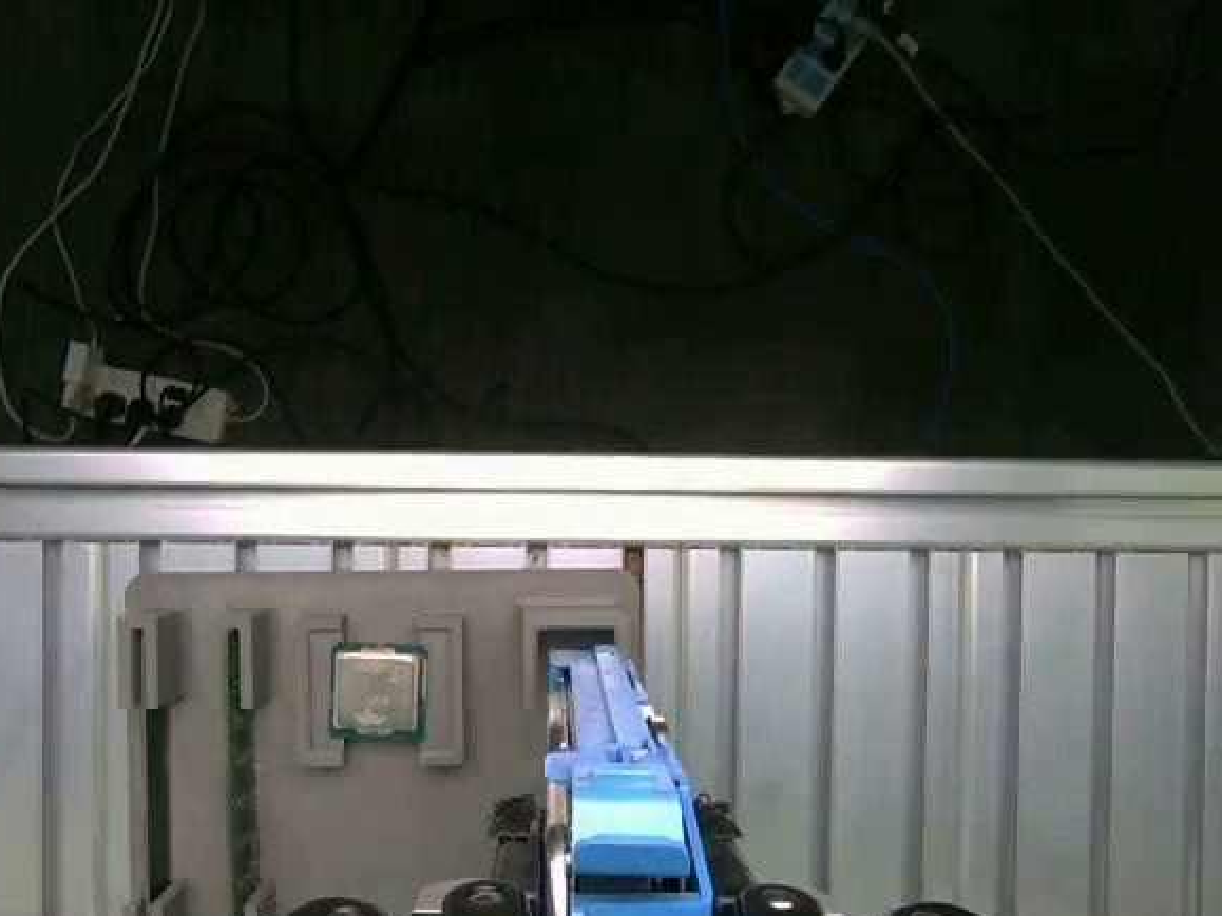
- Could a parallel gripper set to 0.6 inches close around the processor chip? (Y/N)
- N
